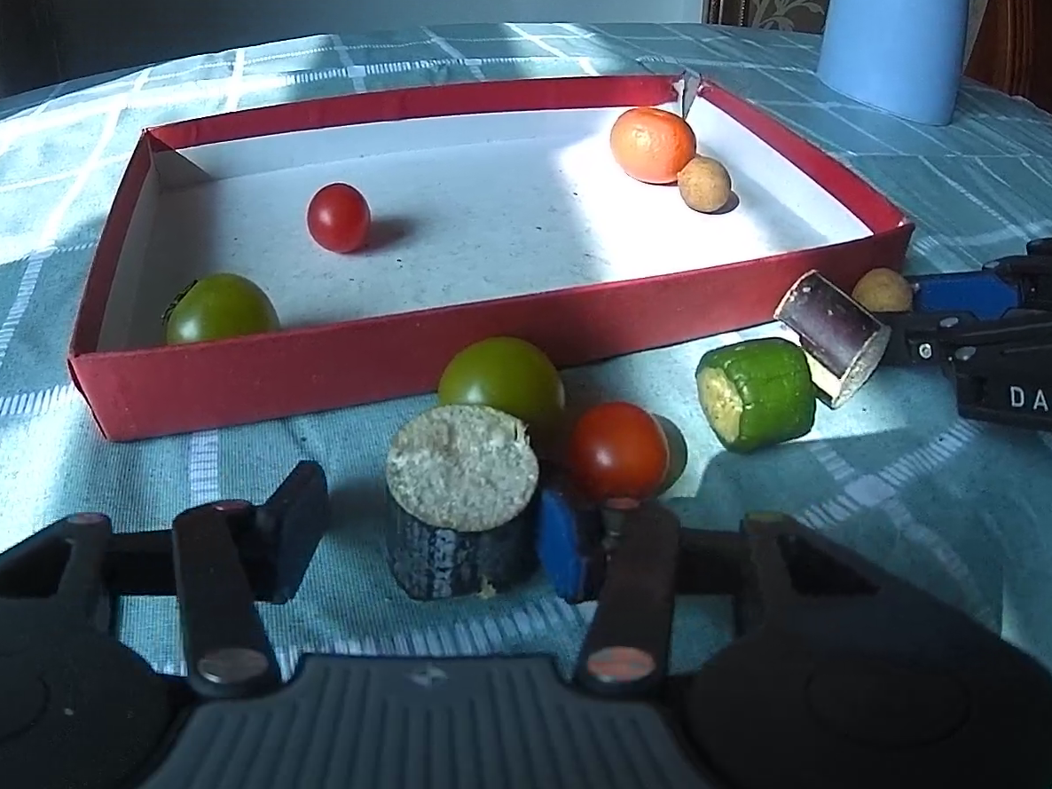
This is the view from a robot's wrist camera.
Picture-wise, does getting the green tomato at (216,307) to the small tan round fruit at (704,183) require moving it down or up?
up
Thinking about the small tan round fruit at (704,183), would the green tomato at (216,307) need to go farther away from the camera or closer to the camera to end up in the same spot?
farther
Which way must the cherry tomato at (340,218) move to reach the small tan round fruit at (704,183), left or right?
right
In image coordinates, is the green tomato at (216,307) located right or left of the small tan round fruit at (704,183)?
left
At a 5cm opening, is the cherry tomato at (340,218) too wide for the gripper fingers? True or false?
false
